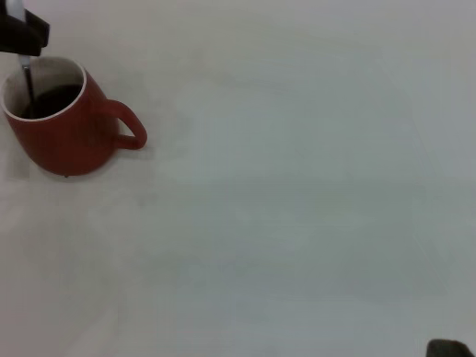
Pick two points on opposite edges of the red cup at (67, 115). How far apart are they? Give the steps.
Physical size ≈ 8.7 cm
Edges: (22, 145), (103, 93)
Apparent size = √((103 − 22)² + (145 − 93)²) = 96 px
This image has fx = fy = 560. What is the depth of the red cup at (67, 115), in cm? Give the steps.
Distance = focal length × physical size / apparent size = 560 × 8.7 / 96 = 50.8 cm
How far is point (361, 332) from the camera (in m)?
0.482
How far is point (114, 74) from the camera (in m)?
0.631
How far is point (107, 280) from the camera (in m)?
0.512
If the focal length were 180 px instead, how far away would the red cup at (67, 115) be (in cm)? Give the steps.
Distance = focal length × physical size / apparent size = 180 × 8.7 / 96 = 16.3 cm
